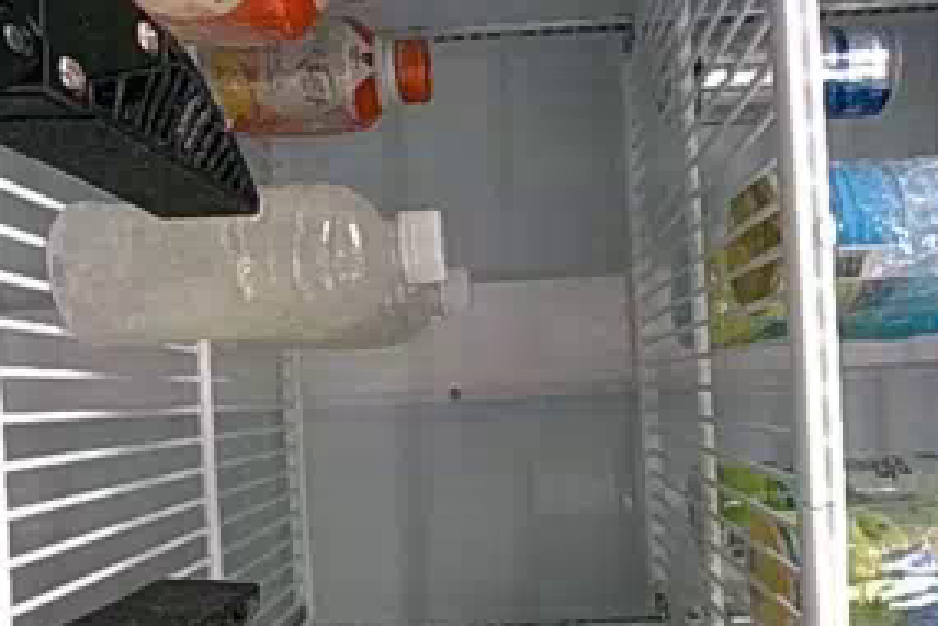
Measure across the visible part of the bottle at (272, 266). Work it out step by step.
Physical span ≈ 15.3 cm
Edge pixels: (51, 266), (442, 266)
Span in the image = 442 − 51 = 391 px
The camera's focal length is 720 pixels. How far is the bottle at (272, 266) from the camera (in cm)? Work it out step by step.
Depth = focal length × physical span ÷ span in the image = 720 × 15.3 ÷ 391 = 28.2 cm
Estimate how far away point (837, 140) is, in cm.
58.2
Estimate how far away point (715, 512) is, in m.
0.393
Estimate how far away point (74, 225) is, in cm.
27.8
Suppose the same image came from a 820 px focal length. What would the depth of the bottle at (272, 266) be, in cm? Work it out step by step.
Depth = focal length × physical span ÷ span in the image = 820 × 15.3 ÷ 391 = 32.1 cm
